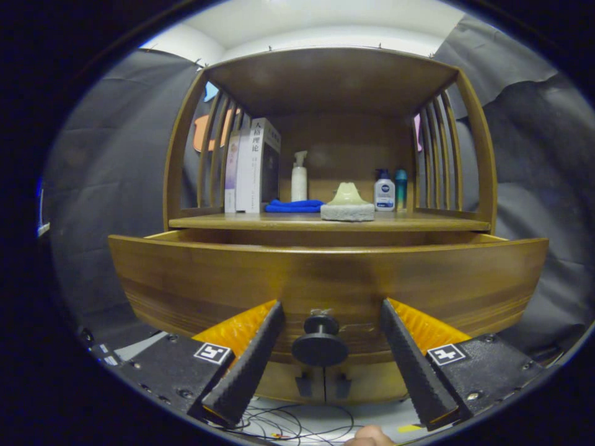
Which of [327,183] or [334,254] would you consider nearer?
[334,254]

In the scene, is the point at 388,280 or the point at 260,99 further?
the point at 260,99

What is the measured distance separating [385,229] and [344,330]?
148mm

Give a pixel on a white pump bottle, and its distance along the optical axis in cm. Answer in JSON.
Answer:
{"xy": [299, 176], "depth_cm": 55.2}

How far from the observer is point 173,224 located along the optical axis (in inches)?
11.50

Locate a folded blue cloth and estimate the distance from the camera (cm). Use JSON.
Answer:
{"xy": [295, 205], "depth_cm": 46.2}

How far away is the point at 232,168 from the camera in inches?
18.39

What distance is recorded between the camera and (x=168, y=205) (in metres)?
0.289

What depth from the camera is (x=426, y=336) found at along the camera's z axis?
7.3 cm

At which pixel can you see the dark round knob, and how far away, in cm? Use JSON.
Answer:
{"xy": [320, 347], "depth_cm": 9.7}

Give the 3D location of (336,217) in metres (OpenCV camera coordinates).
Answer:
(0.049, -0.008, 0.251)

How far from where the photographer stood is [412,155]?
512mm

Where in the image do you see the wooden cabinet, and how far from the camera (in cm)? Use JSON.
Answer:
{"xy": [331, 80], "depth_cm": 36.2}

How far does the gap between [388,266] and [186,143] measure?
15.39 inches

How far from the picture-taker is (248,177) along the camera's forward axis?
0.459m

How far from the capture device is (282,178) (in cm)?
60.4

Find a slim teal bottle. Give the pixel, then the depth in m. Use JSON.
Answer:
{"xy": [401, 189], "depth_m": 0.524}

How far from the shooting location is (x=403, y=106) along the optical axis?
1.405 feet

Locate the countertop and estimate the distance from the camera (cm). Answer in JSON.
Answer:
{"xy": [331, 222], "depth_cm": 24.3}

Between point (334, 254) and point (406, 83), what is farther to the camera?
point (406, 83)

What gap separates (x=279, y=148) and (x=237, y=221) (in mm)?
404

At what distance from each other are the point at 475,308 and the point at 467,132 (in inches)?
40.14

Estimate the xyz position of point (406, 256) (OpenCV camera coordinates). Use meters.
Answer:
(0.077, 0.028, 0.126)
